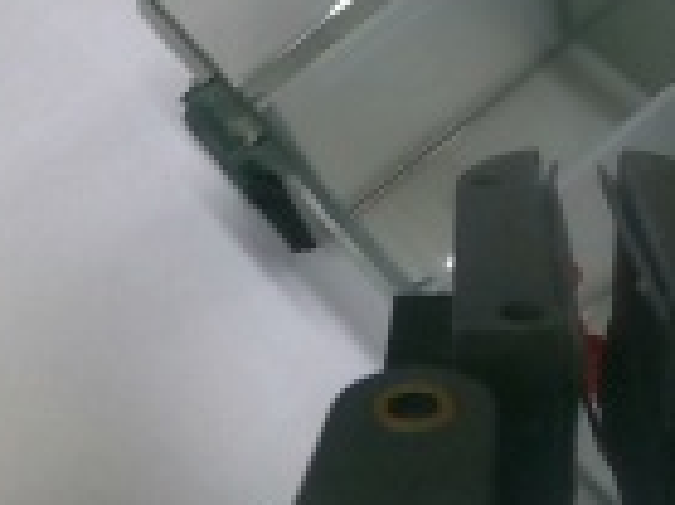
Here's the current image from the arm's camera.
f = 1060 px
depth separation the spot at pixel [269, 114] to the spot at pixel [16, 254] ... 5.8 cm
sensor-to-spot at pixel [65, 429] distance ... 21.4 cm
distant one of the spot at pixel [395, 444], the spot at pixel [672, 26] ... the spot at pixel [672, 26]
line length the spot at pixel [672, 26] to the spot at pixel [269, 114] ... 7.0 cm
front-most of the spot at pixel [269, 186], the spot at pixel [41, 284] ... the spot at pixel [269, 186]
